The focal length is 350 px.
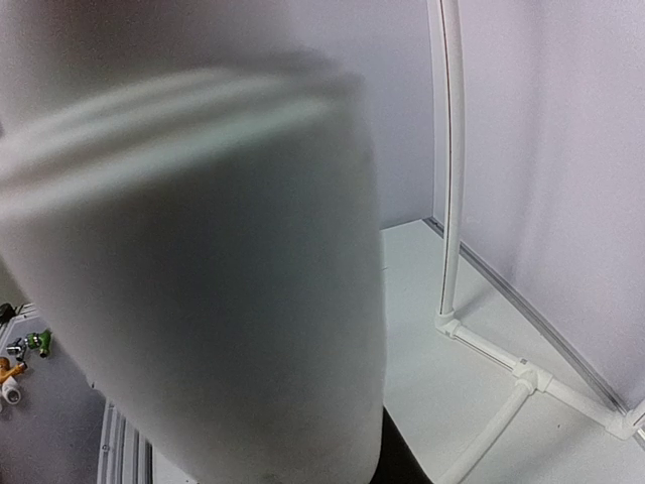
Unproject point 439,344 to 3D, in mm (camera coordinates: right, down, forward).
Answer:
(218, 178, 565)

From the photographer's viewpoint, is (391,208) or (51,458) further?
(391,208)

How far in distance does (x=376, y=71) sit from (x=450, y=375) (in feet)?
2.104

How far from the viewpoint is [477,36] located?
0.555 metres

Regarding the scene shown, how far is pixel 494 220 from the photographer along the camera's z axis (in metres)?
0.686

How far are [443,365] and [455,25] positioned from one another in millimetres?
497

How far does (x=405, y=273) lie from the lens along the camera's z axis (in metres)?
0.740

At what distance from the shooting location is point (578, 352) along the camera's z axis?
1.598 feet

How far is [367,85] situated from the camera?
0.724m

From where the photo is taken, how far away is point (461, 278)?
2.281ft

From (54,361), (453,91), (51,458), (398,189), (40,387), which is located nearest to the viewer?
(453,91)

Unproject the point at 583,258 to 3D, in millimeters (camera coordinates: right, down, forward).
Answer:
(448, 27, 462)

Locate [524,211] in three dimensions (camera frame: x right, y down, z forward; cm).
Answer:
(40.4, -6.1, 58.7)

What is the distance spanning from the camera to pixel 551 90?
435mm

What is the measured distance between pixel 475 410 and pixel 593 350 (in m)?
0.256

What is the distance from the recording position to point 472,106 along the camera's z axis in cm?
65.2

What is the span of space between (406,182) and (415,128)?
14.4cm

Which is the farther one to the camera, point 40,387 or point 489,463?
point 40,387

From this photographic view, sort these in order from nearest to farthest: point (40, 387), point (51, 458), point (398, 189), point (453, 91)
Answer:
point (453, 91)
point (51, 458)
point (40, 387)
point (398, 189)

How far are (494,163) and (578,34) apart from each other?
1.088 feet

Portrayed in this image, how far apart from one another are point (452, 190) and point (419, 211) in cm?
53.3

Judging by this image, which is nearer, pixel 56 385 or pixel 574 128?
pixel 574 128

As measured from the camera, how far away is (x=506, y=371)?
48.7 centimetres
